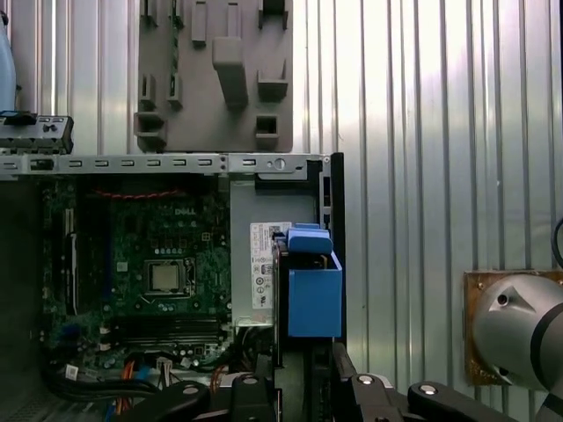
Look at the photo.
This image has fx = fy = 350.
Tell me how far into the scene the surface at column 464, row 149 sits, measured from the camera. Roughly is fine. 0.49 m
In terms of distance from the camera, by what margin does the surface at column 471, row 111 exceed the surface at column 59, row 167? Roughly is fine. 0.20 m
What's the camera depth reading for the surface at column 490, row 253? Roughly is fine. 0.49 m
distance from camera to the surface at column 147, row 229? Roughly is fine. 0.45 m
